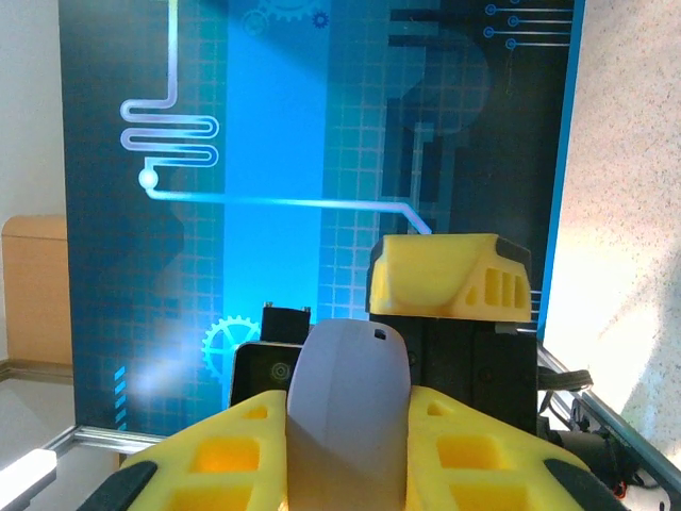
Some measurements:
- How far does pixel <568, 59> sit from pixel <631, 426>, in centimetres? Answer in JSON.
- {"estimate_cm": 58.9}
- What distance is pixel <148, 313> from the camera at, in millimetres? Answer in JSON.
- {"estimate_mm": 859}
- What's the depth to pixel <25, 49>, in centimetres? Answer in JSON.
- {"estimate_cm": 154.4}
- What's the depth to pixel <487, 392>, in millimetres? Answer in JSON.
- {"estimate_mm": 164}
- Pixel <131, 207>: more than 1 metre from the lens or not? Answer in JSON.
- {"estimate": false}
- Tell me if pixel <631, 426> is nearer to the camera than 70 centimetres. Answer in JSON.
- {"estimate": true}
